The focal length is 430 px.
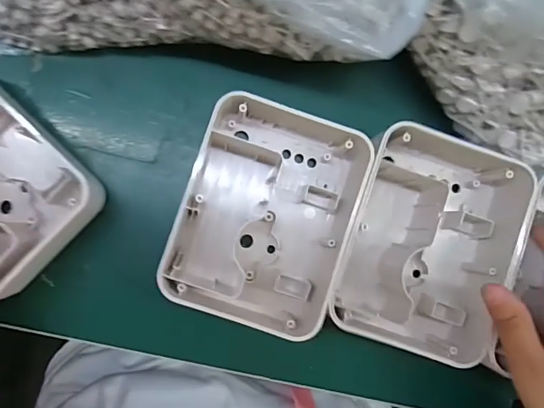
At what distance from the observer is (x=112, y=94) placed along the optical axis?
282 millimetres

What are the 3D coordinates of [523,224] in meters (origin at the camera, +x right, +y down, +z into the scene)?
(0.149, 0.012, 0.267)

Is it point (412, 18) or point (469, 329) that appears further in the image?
point (469, 329)

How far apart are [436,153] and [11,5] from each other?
0.921ft

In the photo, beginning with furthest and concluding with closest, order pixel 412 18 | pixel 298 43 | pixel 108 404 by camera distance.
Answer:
pixel 108 404
pixel 298 43
pixel 412 18

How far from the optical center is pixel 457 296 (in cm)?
29.3

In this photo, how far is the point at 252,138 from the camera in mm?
286

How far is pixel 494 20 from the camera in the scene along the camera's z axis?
0.231 meters

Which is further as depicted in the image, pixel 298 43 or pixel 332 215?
pixel 332 215

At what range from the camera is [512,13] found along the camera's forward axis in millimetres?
224

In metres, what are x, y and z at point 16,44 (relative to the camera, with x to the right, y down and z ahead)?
(-0.168, -0.105, 0.269)

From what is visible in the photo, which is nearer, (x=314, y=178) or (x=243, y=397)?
(x=314, y=178)

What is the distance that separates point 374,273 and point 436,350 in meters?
0.063

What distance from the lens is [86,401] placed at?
35.3cm

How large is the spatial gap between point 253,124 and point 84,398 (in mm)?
274

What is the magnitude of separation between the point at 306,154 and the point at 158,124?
0.102 metres

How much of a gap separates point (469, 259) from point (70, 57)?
0.301m

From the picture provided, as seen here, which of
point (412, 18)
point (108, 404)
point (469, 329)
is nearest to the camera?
point (412, 18)

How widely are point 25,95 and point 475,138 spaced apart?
0.294 m

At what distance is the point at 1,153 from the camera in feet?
0.862

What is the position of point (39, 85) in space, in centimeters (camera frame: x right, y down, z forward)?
(-15.5, -7.9, 27.3)

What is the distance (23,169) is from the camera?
266 millimetres

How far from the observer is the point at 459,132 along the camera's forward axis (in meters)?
0.293
